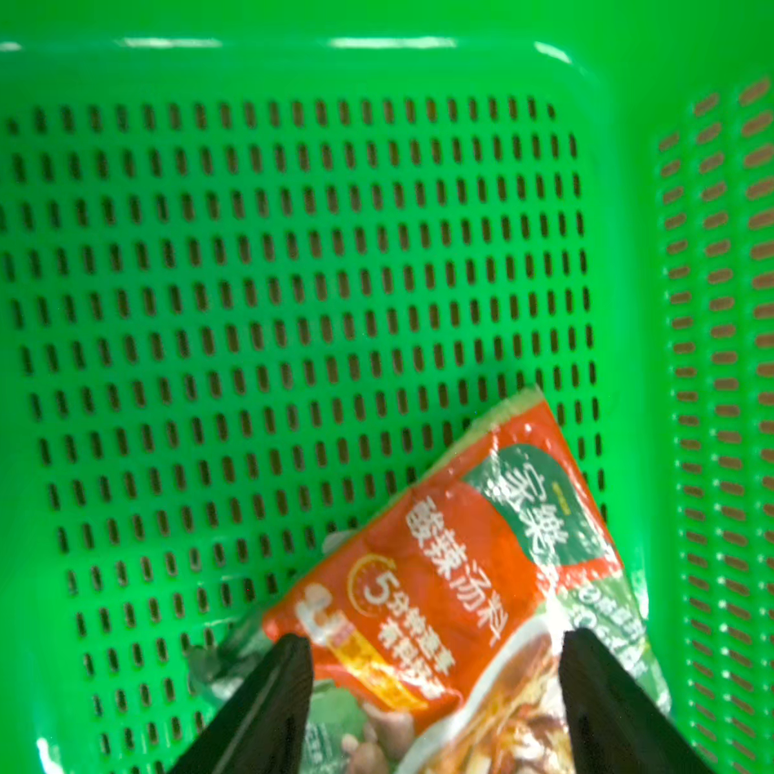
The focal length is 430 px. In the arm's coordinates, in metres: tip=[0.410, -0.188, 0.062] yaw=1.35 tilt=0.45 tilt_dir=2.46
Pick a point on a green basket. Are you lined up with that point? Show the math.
Green basket: at (215, 243)
Spot straight below the gripper: (425, 589)
Error right in the picture ≈ -0.058 m
Error up in the picture ≈ 0.090 m
Picture right, in the arm's axes = (cos(yaw), sin(yaw)) = (cos(1.35), sin(1.35)) = (0.219, 0.976)
Picture up, in the arm's axes = (-sin(yaw), cos(yaw)) = (-0.976, 0.219)
Move = error right × picture right + error up × picture up = -0.058 × (0.219, 0.976) + 0.090 × (-0.976, 0.219) = (-0.101, -0.037) m
New position = tip + move = (0.410, -0.188) + (-0.101, -0.037) = (0.309, -0.225) m
Distance to move = √((-0.101)² + (-0.037)²) = 0.108 m
Lined up (within 0.02 m)? 0.108 ≥ 0.02, so no
